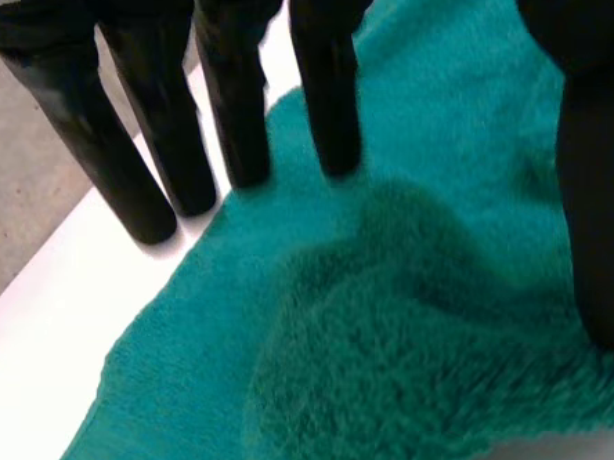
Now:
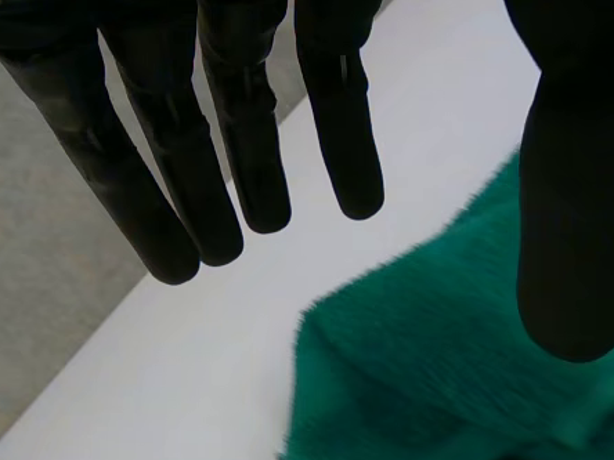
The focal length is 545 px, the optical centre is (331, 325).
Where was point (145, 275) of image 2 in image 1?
[1, 294]
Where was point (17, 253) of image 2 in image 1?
out of view
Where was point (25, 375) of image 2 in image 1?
out of view
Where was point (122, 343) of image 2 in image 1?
out of view
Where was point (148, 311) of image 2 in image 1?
out of view
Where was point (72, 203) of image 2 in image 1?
out of view
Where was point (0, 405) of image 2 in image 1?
out of view
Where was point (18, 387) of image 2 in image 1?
out of view
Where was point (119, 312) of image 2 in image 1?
out of view
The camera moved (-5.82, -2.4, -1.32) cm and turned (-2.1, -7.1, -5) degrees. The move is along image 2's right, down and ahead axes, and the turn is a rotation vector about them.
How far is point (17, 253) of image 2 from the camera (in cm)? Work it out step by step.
In image 1: out of view, so can't triangulate
Estimated depth ~ 54.2 cm
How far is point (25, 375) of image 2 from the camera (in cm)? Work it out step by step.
In image 1: out of view, so can't triangulate
Estimated depth ~ 58.7 cm
